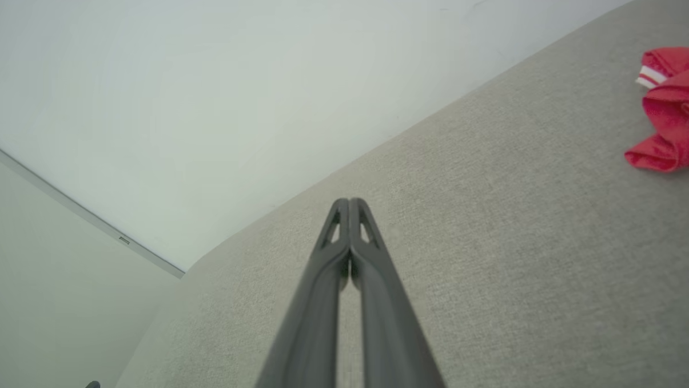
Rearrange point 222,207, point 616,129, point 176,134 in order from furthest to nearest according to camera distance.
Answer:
point 222,207
point 176,134
point 616,129

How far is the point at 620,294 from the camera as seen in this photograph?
0.147 metres

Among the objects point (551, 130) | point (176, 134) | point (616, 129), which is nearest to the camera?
point (616, 129)

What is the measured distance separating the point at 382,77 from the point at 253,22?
0.918 ft

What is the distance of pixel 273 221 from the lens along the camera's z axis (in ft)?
1.824

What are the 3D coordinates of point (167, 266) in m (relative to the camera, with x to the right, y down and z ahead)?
(-0.706, 0.289, 1.114)

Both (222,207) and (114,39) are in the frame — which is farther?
(222,207)

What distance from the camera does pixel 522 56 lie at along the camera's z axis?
1.686 feet

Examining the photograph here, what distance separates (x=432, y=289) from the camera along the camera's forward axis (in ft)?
0.721

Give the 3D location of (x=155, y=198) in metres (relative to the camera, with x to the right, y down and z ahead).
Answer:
(-0.603, 0.015, 0.886)

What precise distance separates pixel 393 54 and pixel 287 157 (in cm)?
34.7

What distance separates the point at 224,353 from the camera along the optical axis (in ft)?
1.123

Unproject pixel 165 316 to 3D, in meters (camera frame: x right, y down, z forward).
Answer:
(-0.380, 0.259, 0.589)

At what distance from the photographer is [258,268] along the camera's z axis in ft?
1.431

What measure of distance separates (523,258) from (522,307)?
3.4cm

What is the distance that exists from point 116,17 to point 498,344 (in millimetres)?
860

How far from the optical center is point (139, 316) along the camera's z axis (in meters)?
1.052

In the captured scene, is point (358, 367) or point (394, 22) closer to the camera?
point (358, 367)

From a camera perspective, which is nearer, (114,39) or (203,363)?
(203,363)

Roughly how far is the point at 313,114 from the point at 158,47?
1.216 ft

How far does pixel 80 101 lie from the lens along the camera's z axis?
0.714 meters

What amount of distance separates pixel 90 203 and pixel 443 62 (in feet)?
3.946

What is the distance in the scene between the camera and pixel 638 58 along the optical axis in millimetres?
243
